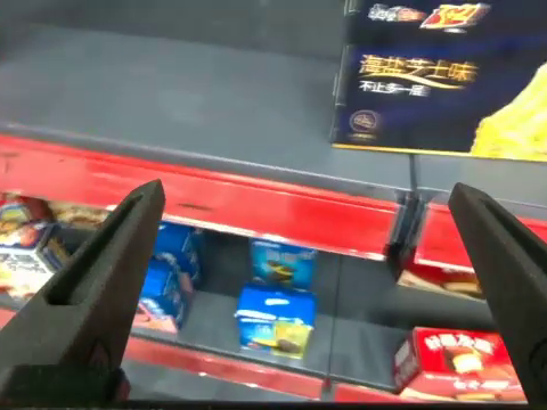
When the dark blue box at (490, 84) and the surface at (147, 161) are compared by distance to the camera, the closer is the dark blue box at (490, 84).
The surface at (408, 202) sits 22.8 cm from the camera.
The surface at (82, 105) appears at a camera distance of 27.5 cm.
